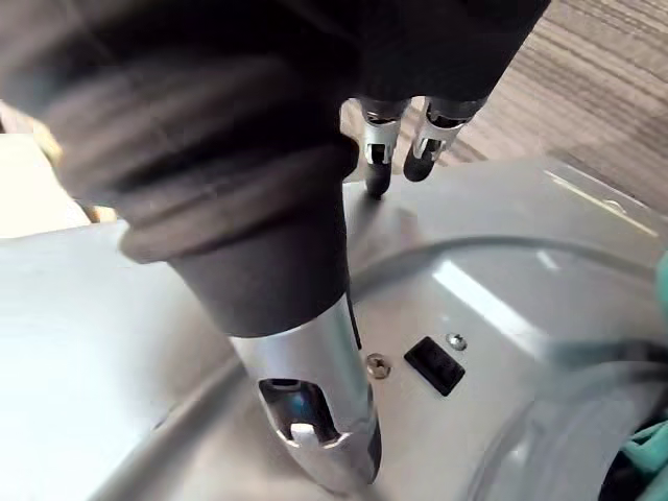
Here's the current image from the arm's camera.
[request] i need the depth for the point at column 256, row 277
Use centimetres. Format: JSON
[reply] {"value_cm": 5}
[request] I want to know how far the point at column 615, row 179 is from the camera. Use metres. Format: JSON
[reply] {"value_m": 0.35}
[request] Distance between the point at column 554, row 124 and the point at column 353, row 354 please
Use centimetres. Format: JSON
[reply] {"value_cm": 45}
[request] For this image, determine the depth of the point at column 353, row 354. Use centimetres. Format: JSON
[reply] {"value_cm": 7}
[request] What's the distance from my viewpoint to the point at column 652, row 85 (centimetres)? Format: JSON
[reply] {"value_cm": 31}
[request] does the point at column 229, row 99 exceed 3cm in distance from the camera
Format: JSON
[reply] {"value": true}
